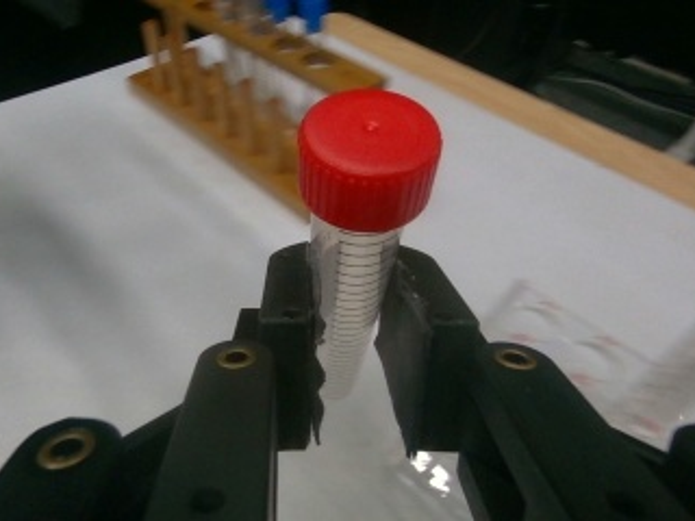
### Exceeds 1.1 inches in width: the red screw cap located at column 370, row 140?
No

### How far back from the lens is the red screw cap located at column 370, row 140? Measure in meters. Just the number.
0.055

